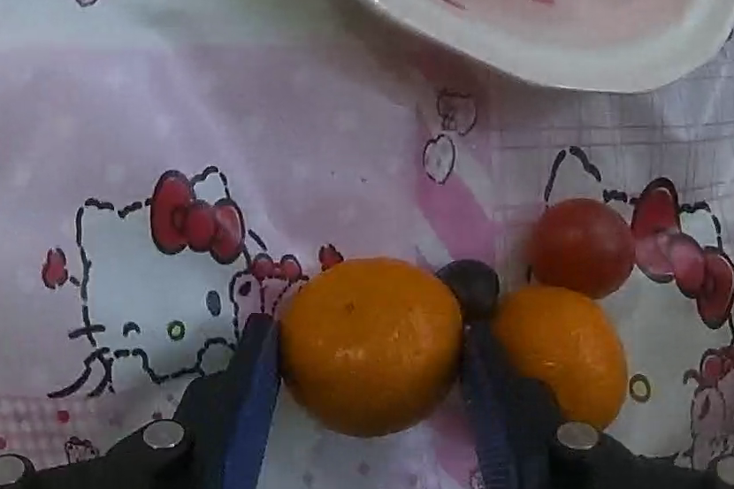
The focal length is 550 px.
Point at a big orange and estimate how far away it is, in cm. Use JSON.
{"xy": [371, 335], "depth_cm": 11.0}
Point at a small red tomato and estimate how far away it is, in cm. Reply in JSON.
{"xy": [583, 243], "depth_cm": 14.1}
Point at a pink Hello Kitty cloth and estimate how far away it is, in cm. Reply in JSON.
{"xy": [33, 115], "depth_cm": 11.0}
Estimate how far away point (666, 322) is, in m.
0.163
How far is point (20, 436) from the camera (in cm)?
10.4
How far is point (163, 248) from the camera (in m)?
0.121
